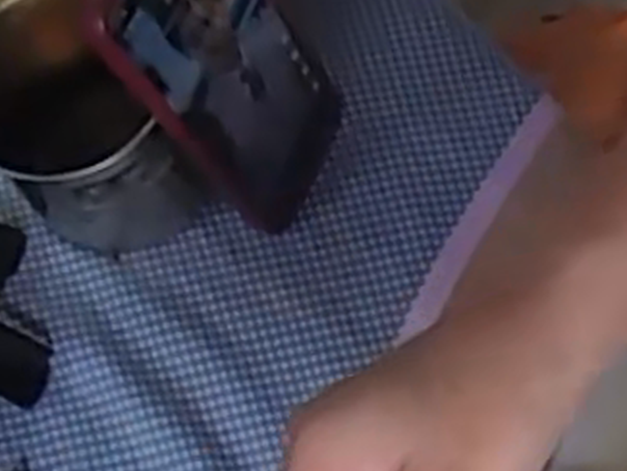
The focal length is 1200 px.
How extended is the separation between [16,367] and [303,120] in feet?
0.559

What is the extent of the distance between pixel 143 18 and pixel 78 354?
0.171m

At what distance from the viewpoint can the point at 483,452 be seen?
29.8 centimetres

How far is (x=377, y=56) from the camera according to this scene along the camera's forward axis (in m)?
0.596

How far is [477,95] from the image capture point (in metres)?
0.586

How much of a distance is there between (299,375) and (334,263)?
0.055 metres

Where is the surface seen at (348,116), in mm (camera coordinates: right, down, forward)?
(17, -57, 581)

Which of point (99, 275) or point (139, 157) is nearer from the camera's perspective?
point (139, 157)

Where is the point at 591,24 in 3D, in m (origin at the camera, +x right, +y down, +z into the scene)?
(0.241, -0.183, 1.038)

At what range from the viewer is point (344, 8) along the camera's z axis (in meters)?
0.601

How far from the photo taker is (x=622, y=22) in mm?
1022

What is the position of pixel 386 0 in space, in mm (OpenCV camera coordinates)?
(37, -118, 609)

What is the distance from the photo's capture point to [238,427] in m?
0.531

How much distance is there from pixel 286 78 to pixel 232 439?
6.34 inches

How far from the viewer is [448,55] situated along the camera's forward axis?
23.63 inches

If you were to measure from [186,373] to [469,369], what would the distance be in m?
0.262

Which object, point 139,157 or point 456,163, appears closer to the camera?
point 139,157

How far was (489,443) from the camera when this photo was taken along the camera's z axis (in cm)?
29.8

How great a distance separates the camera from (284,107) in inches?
21.36

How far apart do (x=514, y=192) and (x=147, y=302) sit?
17.7cm
